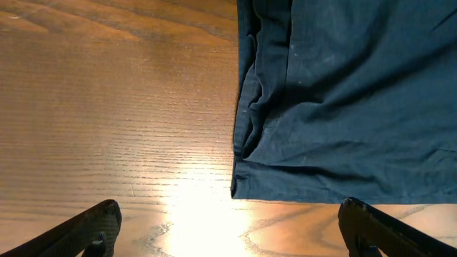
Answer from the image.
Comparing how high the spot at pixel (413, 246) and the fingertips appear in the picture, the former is lower.
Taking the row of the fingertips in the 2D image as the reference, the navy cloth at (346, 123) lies above it.
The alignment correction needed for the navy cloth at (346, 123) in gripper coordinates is 13.3 centimetres right and 3.9 centimetres down.
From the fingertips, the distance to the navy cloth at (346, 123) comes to 21.9 centimetres.
